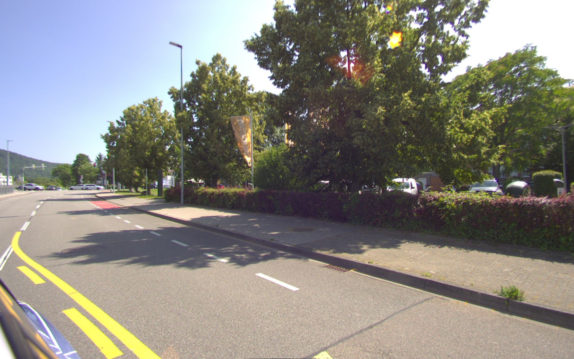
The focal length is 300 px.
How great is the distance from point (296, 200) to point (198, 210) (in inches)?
256

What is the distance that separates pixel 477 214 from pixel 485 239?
53cm

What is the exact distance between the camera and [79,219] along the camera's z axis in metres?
13.7

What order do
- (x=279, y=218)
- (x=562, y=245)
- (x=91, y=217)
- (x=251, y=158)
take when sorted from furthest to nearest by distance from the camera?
1. (x=251, y=158)
2. (x=91, y=217)
3. (x=279, y=218)
4. (x=562, y=245)

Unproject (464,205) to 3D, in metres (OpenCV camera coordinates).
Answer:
(4.11, 0.59, 6.74)

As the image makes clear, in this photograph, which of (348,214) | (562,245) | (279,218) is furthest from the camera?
(279,218)

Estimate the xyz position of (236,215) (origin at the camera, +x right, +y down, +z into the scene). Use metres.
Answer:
(-1.92, 1.53, 12.60)

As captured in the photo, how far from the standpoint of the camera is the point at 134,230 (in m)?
9.96

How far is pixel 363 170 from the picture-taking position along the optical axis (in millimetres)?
10724

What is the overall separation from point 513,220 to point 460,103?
4179 millimetres

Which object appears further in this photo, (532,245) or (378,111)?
(378,111)

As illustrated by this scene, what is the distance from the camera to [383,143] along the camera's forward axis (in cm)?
915

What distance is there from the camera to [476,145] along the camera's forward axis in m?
9.29

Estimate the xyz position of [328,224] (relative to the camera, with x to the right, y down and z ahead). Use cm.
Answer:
(147, 143, 957)

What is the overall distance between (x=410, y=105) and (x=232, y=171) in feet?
50.5

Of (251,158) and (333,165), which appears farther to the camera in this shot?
(251,158)

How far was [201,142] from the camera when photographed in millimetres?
19390

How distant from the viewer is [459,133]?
8.63 meters

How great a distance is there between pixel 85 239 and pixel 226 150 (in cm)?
1274

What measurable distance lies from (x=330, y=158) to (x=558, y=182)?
66.5 ft

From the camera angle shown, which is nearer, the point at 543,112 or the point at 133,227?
the point at 133,227

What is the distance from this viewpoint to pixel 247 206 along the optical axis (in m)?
13.6

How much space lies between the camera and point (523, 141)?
34072 mm
